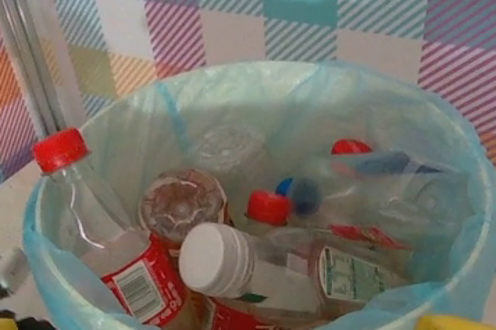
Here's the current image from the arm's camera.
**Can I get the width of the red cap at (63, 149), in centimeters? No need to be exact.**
2 centimeters or so.

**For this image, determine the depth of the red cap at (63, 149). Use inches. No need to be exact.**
It's about 12 inches away.

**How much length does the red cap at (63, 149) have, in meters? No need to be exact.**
Maybe 0.03 meters.

